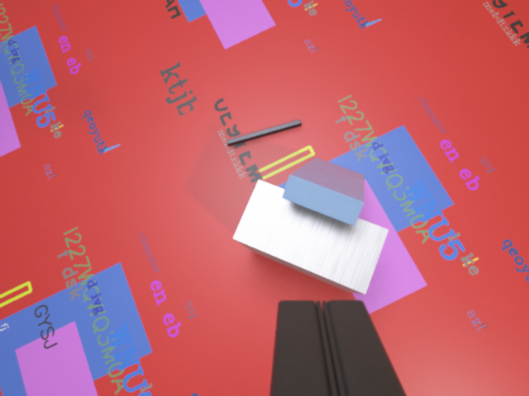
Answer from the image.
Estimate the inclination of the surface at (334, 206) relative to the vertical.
64°
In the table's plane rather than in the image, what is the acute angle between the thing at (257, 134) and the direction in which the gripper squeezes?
15°
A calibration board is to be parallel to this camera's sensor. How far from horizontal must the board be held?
15°
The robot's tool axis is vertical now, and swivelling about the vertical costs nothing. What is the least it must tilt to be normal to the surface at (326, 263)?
0°
